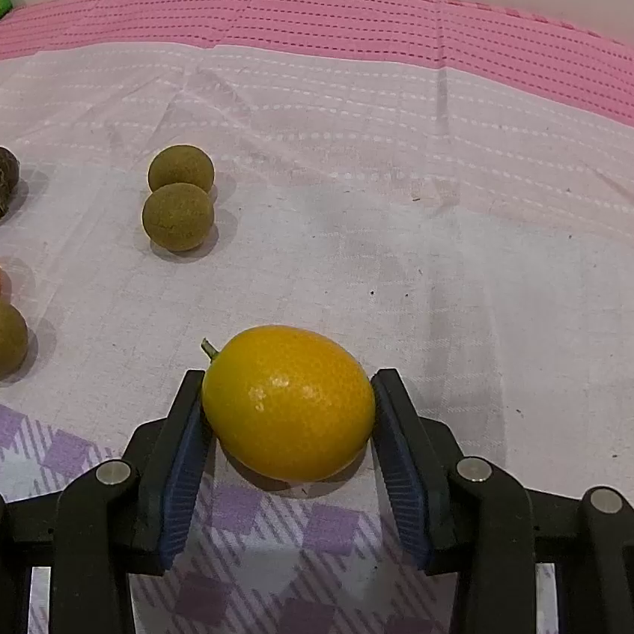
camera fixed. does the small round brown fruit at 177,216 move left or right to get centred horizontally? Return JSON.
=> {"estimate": "right"}
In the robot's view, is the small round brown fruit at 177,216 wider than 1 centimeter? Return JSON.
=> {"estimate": true}
